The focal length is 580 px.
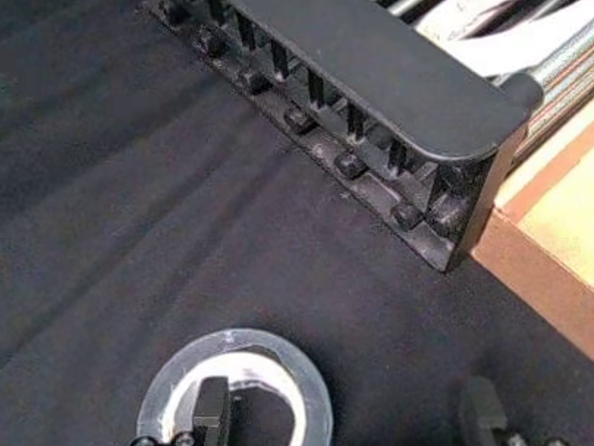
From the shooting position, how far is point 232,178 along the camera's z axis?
0.820 ft

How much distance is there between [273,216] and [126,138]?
81mm

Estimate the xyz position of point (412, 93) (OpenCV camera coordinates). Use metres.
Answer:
(0.031, -0.034, 0.151)

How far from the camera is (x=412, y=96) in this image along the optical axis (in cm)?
15.0

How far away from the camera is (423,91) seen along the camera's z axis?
5.92 inches

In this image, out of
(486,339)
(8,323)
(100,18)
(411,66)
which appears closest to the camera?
(411,66)

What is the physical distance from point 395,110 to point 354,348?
96 millimetres

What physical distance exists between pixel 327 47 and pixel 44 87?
18.2cm

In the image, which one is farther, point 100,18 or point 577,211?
point 100,18

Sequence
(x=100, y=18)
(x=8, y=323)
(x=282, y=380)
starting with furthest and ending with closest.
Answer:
1. (x=100, y=18)
2. (x=8, y=323)
3. (x=282, y=380)

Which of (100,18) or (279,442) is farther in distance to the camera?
(100,18)

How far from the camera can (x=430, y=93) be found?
0.150 meters

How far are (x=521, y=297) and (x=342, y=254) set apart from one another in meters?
0.069

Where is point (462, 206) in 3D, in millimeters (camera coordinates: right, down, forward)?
(53, -5, 182)

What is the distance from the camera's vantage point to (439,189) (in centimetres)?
19.4

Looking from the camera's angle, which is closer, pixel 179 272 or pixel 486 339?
pixel 486 339

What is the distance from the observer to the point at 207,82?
0.279 metres

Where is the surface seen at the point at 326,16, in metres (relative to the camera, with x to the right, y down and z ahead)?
(0.009, -0.060, 0.168)

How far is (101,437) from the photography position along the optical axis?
201 millimetres

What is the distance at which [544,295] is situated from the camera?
196 millimetres

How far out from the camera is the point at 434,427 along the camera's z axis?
192mm

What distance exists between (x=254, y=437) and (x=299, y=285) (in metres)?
0.058

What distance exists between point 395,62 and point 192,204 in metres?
0.119
